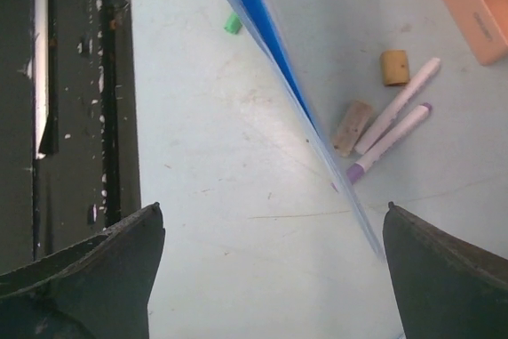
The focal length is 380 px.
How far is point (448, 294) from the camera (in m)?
0.093
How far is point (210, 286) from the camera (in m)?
0.335
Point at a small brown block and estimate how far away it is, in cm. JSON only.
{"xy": [358, 116], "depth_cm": 35.5}
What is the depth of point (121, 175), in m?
0.343
